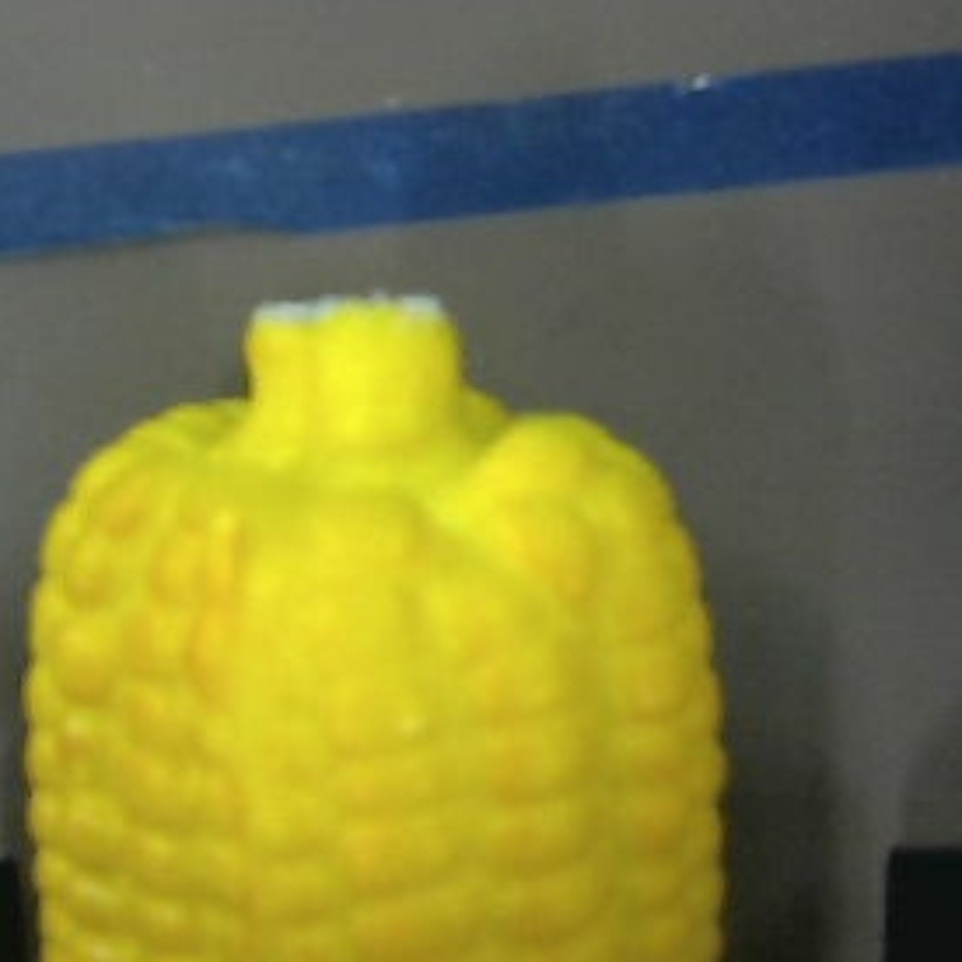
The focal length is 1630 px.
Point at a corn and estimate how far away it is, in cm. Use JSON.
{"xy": [376, 757], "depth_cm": 10.2}
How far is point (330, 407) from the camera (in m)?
0.110
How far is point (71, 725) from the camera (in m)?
0.112
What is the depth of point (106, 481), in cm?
11.6
